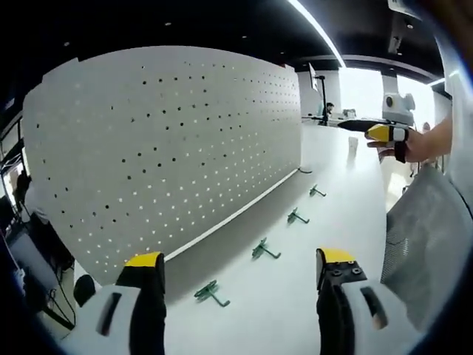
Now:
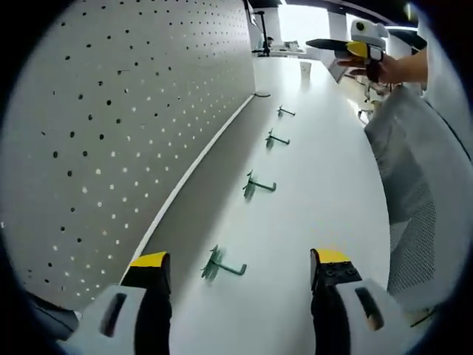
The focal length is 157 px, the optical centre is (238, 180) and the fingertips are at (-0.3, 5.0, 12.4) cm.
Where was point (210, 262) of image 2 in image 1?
[206, 289]
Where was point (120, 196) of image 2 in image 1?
[163, 222]
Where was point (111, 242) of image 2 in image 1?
[143, 246]
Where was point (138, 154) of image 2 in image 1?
[185, 200]
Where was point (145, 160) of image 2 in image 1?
[189, 205]
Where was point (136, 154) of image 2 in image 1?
[183, 200]
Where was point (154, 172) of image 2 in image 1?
[193, 216]
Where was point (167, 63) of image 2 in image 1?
[221, 124]
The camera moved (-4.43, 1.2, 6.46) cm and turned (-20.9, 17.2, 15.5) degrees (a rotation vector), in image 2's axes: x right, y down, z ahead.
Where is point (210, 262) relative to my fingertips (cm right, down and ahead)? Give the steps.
Same point in image 1: (206, 289)
Lens distortion: too large to triangulate
Depth by eye ≈ 15.9 cm
Right of the camera ≈ -3.2 cm
Down from the camera ≈ 9.3 cm
Offset = (right, down, depth) − fingertips = (-3.2, 9.3, 15.9) − (-0.3, 5.0, 12.4) = (-2.9, 4.3, 3.5) cm
Would closing now pinch that exact spot? no
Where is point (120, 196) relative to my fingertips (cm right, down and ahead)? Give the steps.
Same point in image 1: (163, 222)
Lens distortion: too large to triangulate
Depth by eye ≈ 14.8 cm
Right of the camera ≈ -14.1 cm
Down from the camera ≈ 1.9 cm
Offset = (right, down, depth) − fingertips = (-14.1, 1.9, 14.8) − (-0.3, 5.0, 12.4) = (-13.8, -3.1, 2.4) cm
Would closing now pinch that exact spot? no
